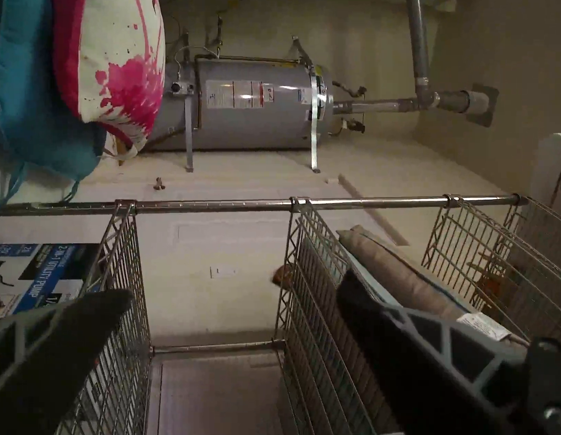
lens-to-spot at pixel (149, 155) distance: 2.29 m
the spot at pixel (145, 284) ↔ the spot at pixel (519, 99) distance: 2.51 m
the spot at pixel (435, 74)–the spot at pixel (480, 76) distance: 0.51 m
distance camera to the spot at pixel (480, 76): 2.41 m
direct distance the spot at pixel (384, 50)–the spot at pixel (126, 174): 2.33 m
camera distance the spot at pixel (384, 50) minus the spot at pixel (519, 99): 0.67 m
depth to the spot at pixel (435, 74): 2.86 m
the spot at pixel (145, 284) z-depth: 1.17 m
